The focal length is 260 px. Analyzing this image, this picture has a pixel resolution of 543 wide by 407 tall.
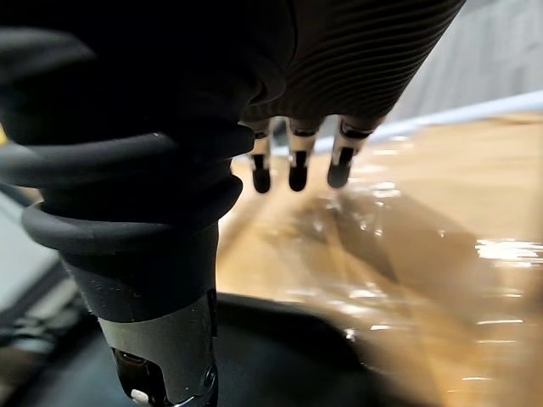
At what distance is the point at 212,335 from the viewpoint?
0.303ft

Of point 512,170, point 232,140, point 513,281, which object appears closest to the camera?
point 232,140

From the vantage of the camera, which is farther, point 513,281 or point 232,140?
point 513,281

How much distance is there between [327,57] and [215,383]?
0.124 m

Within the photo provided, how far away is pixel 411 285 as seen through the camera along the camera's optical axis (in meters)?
0.100

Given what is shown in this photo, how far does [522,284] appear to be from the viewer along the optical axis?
82 millimetres

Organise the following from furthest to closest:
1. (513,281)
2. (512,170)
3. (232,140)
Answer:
(512,170), (513,281), (232,140)

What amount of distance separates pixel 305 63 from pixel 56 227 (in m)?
0.072

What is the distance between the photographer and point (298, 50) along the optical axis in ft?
0.206

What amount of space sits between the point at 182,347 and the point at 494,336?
9.8cm

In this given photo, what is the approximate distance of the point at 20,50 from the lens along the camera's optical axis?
3.8 centimetres

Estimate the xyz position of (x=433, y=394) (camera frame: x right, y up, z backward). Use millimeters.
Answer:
(52, -55, -78)

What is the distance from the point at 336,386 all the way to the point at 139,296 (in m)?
0.076

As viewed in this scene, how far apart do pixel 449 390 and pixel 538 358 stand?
26mm

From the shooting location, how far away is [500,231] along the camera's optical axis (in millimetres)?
94

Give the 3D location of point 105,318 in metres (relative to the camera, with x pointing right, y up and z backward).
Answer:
(-0.044, -0.028, -0.070)

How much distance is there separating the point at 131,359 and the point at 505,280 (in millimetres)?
124

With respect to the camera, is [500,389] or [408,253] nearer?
[500,389]

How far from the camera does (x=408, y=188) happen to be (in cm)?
13.3

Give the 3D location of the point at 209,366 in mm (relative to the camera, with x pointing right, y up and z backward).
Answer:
(-21, -56, -94)

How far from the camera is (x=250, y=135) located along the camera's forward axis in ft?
0.222

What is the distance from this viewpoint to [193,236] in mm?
66
